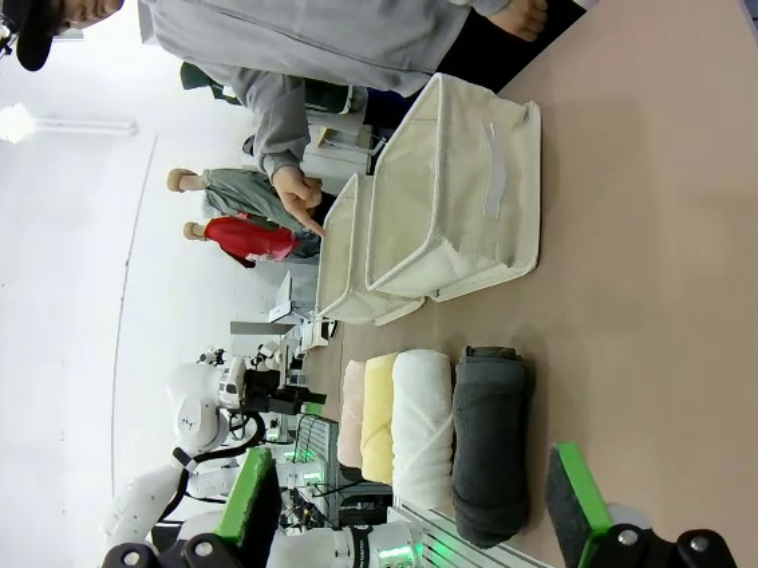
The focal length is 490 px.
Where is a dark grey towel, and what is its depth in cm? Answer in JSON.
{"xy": [490, 485], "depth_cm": 46.9}
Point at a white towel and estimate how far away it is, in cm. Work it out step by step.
Pixel: (422, 422)
Opposite edges: (422, 350), (422, 507)
Size in pixels = 507 - 350 = 157 px
Real size: about 21.3 cm
Depth = focal length * real size / size in pixels = 490 * 21.3 / 157 = 66.5 cm
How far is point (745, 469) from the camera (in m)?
0.269
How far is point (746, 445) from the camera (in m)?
0.271
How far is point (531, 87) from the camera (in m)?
0.570
